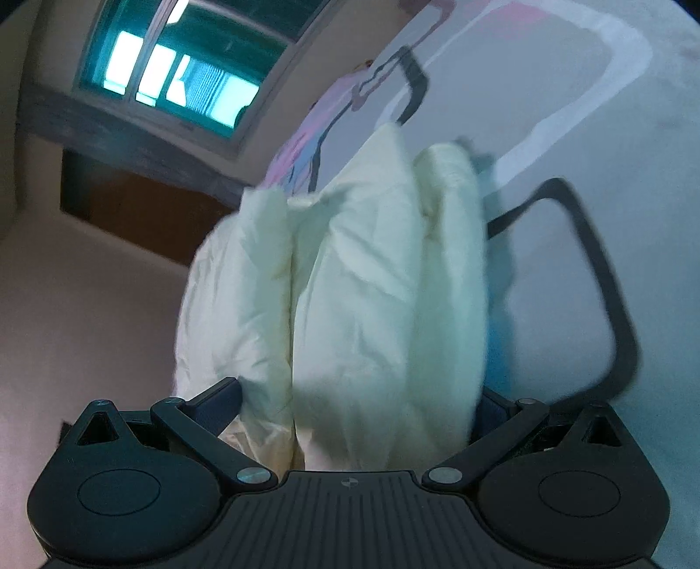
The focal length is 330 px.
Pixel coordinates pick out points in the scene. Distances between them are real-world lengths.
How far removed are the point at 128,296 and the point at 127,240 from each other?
513 mm

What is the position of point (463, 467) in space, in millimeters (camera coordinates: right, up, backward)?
(24, -35, -60)

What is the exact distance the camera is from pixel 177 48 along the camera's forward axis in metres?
1.291

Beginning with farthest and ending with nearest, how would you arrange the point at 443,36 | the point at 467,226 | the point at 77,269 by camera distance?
the point at 77,269, the point at 443,36, the point at 467,226

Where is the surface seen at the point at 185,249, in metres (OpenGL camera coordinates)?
(-1.384, 0.444, -2.455)

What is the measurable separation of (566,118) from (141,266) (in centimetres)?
304.6

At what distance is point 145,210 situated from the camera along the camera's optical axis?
2103mm

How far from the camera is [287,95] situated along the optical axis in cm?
159.6

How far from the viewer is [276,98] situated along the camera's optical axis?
1.609m

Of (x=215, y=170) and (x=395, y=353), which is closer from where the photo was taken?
(x=395, y=353)

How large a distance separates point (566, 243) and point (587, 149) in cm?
4.5

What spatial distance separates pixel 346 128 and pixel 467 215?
1.137 ft

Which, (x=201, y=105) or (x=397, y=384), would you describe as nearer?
(x=397, y=384)

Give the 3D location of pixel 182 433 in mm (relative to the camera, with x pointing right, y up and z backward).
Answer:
(-42, -32, -69)

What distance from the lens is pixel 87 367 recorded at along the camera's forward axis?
182.7cm

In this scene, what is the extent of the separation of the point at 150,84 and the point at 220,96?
0.515m

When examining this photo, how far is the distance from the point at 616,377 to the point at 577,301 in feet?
0.095

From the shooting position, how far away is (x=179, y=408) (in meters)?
0.083

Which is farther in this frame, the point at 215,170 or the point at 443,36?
the point at 215,170

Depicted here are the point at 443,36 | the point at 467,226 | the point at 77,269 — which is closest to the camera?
the point at 467,226

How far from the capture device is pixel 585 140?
0.097 m

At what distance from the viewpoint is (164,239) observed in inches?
92.57

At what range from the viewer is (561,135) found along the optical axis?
0.109 meters
